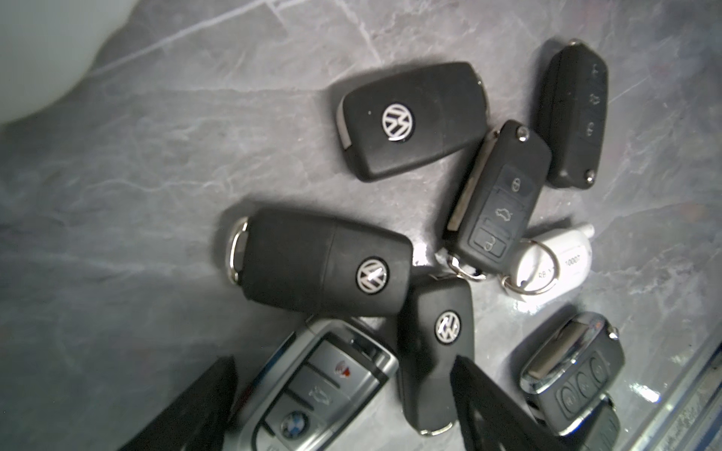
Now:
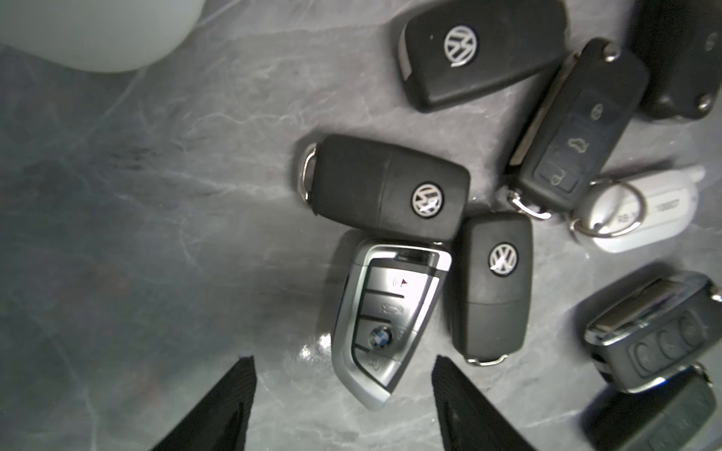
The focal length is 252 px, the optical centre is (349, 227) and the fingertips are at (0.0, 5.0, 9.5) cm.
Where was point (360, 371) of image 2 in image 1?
out of view
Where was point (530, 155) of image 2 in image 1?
[465, 223]
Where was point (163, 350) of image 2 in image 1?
out of view
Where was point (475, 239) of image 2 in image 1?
[421, 310]
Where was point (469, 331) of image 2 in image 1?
[420, 404]
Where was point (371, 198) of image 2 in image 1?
[312, 279]
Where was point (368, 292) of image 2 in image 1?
[309, 367]
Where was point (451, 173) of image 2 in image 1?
[395, 245]
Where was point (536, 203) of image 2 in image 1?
[472, 266]
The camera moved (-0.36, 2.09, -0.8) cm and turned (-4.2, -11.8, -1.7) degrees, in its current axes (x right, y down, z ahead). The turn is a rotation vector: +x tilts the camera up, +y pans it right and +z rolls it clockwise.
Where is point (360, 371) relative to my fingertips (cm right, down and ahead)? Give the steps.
Match in image 1: out of view, so can't triangulate
Depth ~ 10.7 cm
Right of the camera ~ 0.5 cm
Down from the camera ~ 5.7 cm
Offset = (right, down, depth) - fingertips = (0.5, 5.7, 10.7) - (0.0, 5.0, 9.5) = (0.5, 0.7, 1.2) cm
If I closed now, would that point be between the fingertips? maybe
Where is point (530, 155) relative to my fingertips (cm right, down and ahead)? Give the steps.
Match in image 1: (465, 223)
Lens distortion: small
Without the rotation = (465, 223) rotated by (4.2, 11.8, 1.7) degrees = (537, 207)
Shift in y = 207 - 155 = 52 px
Pixels from centre = 207 - 227 = -20 px
Depth = (focal length * move down - pixels from centre * move ahead) / shift = (252 * 2.09 - (-20) * (-0.8)) / 52 = (526.68 - 16) / 52 = 510.68 / 52 = 9.8 cm
Right of the camera ~ 7.1 cm
Down from the camera ~ -2.6 cm
Offset = (right, down, depth) - fingertips = (7.1, -2.6, 9.8) - (0.0, 5.0, 9.5) = (7.1, -7.6, 0.3) cm
If I closed now, would that point be between the fingertips? no
